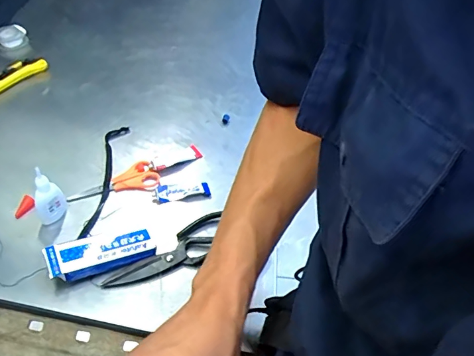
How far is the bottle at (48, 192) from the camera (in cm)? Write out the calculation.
Opposite edges: (38, 168), (43, 225)
Actual size: about 7.2 cm
Apparent size = sqrt((43 - 38)^2 + (225 - 168)^2) = 57 px
Focal length: about 430 px
Distance = focal length * actual size / apparent size = 430 * 7.2 / 57 = 54.3 cm
